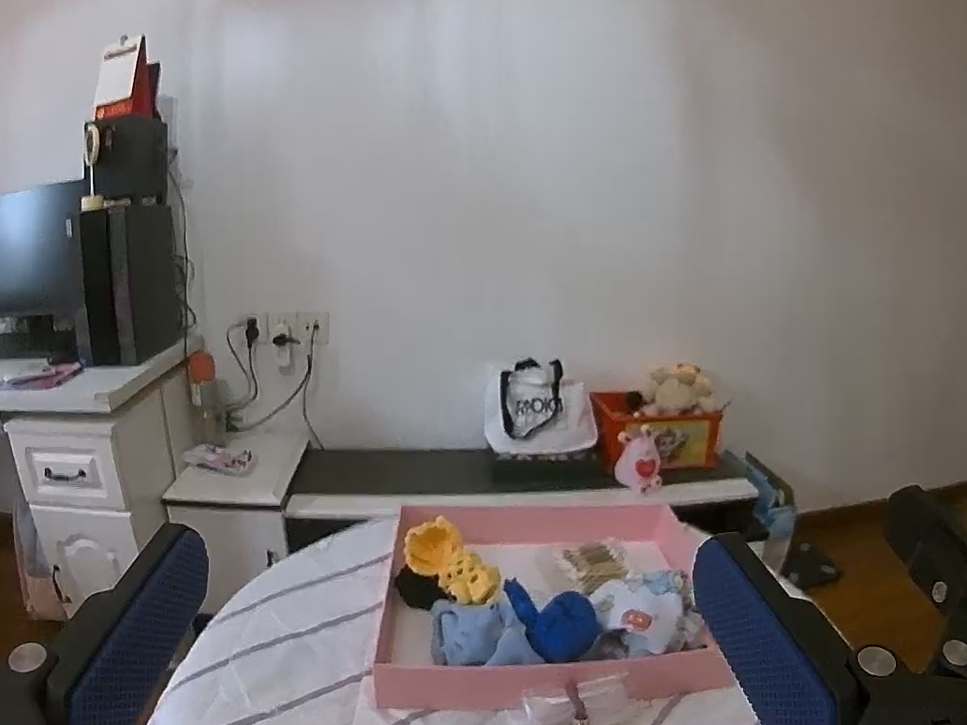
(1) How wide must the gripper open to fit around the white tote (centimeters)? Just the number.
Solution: 27.4
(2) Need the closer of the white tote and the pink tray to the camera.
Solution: pink tray
